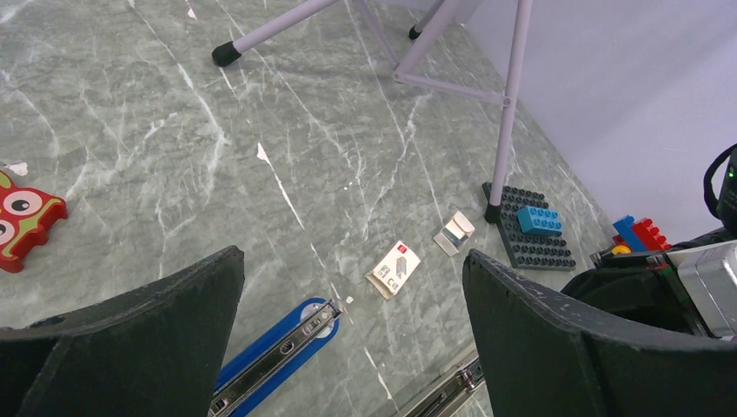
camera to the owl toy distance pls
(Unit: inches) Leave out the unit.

9.1

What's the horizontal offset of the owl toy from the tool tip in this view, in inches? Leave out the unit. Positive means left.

+8.0

